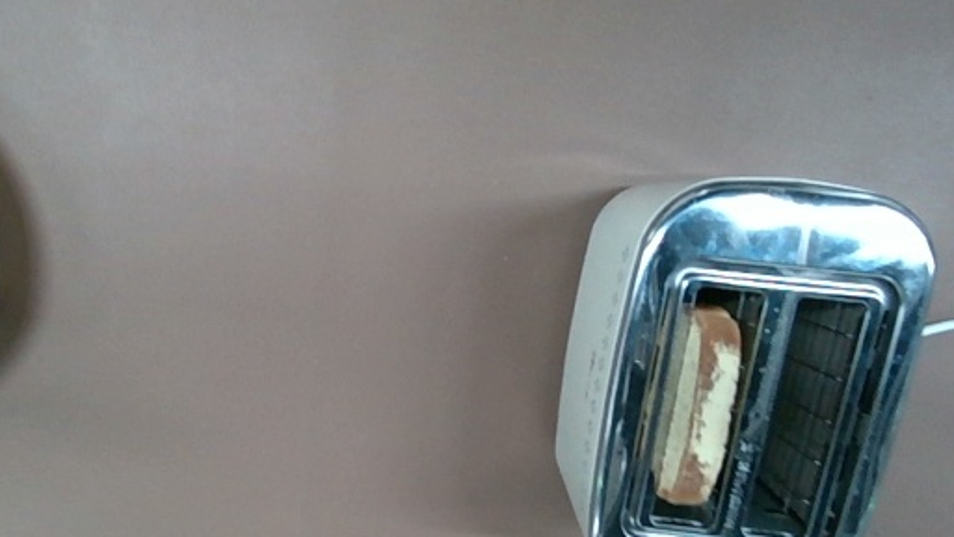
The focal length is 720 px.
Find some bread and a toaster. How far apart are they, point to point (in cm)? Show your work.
Bread: at (707, 350), depth ≈ 35.4 cm
Toaster: at (819, 268), depth ≈ 36.7 cm
Offset in the image plane ≈ 7.7 cm
Depth offset = 36.7 - 35.4 = 1.3 cm
Straight-line distance = √(offset in the image plane² + depth offset²) = √(7.7² + 1.3²) = 7.8 cm
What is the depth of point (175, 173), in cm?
57.6
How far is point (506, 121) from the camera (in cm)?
53.8
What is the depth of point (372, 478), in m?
0.619
